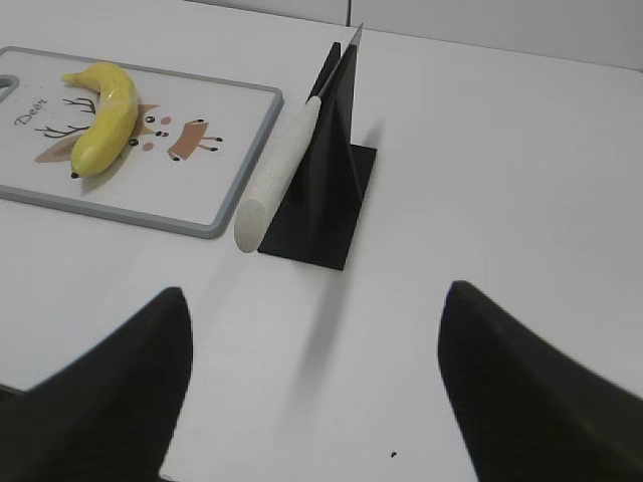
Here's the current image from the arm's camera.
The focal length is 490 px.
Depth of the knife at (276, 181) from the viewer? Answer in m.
About 0.284 metres.
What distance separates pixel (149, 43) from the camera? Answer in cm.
It's 63.4 centimetres away.
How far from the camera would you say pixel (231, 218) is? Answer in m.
I'd estimate 0.459 metres.
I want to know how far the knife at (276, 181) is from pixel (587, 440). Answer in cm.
The distance is about 23.6 centimetres.
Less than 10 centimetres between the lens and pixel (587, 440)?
Yes
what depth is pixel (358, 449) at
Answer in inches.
13.0 inches.
